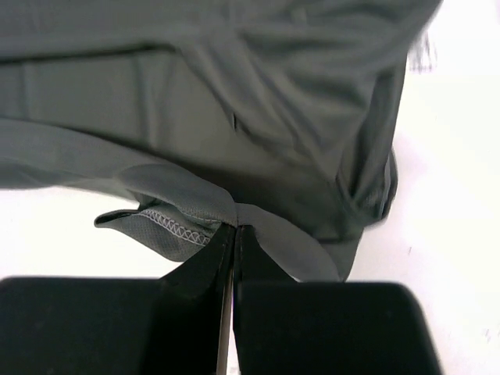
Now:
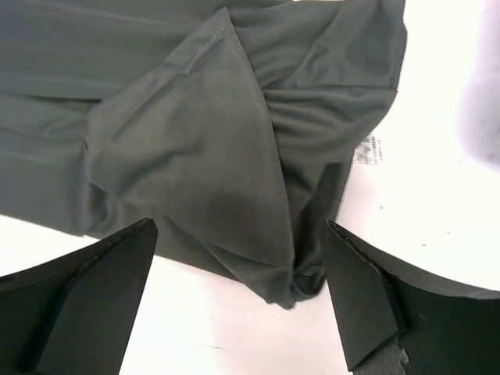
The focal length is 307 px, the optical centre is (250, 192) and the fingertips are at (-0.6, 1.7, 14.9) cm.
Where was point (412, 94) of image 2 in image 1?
out of view
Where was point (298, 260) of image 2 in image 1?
[356, 184]
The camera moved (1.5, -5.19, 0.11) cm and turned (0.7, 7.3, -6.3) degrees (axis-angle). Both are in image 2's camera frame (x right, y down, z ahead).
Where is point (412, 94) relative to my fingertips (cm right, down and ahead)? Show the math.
In image 1: out of view, so can't triangulate
Estimated depth ≈ 22.3 cm
Right of the camera ≈ 12.0 cm
Down from the camera ≈ -7.2 cm
Offset = (right, down, depth) − fingertips = (12.0, -7.2, 22.3) − (-0.6, 1.7, 14.9) = (12.6, -8.9, 7.4) cm
Between the fingers? no
